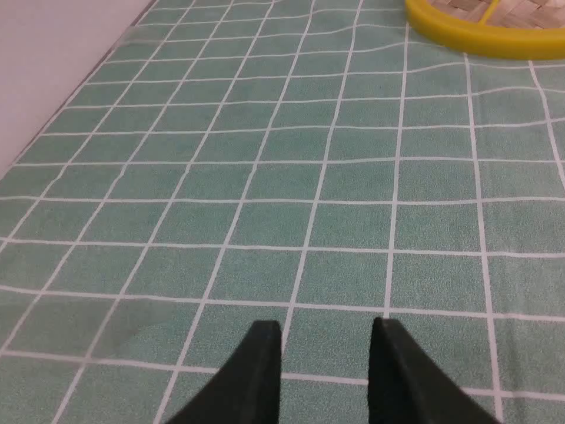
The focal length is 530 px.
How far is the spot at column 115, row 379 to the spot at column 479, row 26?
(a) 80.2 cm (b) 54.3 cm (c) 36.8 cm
(c) 36.8 cm
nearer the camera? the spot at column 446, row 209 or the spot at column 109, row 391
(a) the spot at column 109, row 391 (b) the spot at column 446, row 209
(a) the spot at column 109, row 391
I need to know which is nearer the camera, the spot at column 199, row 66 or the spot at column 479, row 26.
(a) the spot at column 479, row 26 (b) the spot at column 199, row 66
(a) the spot at column 479, row 26
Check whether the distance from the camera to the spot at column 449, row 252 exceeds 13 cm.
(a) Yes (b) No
(a) Yes
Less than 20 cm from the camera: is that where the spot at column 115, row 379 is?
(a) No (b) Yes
(a) No
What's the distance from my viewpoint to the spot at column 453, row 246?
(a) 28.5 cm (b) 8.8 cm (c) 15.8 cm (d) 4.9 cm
(a) 28.5 cm
